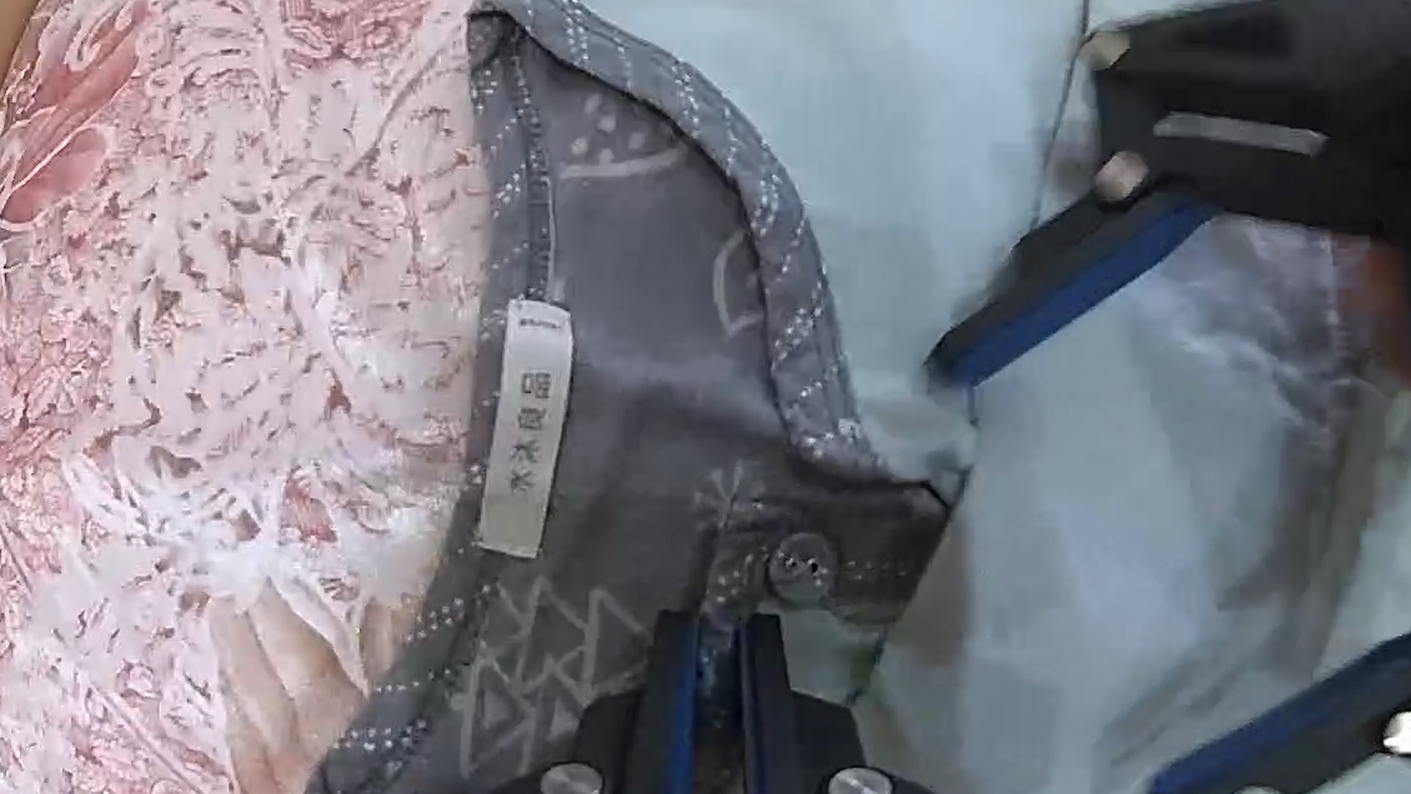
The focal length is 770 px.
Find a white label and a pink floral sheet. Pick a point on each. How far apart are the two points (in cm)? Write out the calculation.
White label: pixel (531, 431), depth ≈ 13.5 cm
Pink floral sheet: pixel (210, 292), depth ≈ 13.8 cm
Difference across the image ≈ 8.3 cm
Depth difference = 13.8 - 13.5 = 0.3 cm
Total distance = sqrt(difference across the image^2 + depth difference^2) = sqrt(8.3^2 + 0.3^2) = 8.3 cm
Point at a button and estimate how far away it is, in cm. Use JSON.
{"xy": [802, 563], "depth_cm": 13.8}
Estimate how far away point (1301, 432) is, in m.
0.15
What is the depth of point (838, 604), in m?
0.14
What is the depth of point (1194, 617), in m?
0.14
